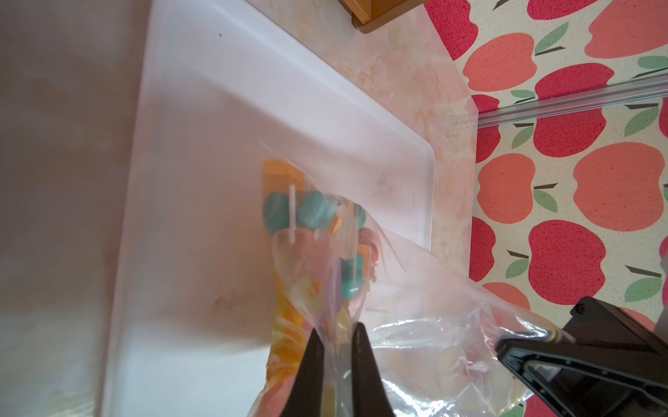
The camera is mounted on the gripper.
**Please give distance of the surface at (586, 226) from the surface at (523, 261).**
~0.147 metres

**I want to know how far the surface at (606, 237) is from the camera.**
~0.522 metres

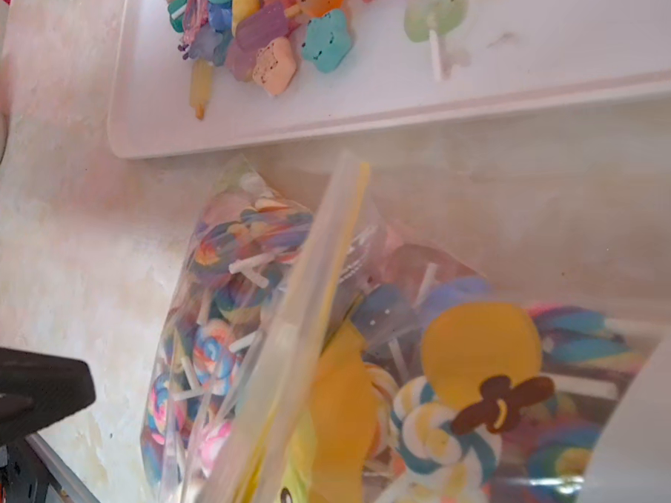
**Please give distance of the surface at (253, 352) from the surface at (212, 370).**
~0.020 metres

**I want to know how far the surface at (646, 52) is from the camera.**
~0.161 metres

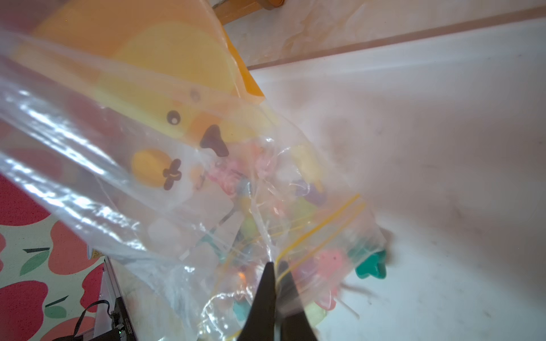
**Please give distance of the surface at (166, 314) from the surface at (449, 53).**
~0.460 metres

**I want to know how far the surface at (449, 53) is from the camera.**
~0.109 metres

